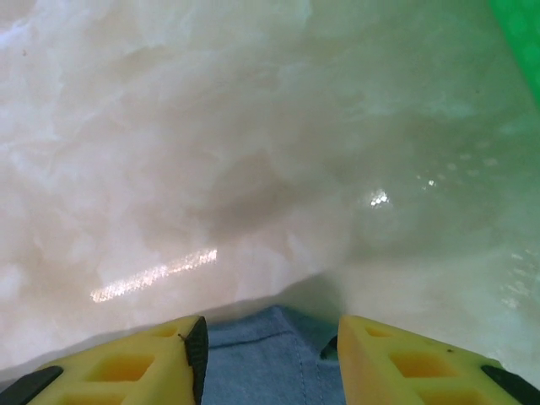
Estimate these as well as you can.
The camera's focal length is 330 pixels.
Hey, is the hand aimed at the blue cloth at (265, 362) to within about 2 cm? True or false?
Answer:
false
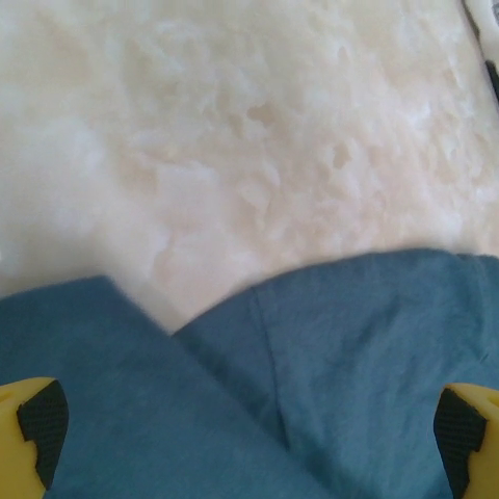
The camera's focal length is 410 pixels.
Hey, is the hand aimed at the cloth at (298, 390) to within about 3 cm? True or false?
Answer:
false
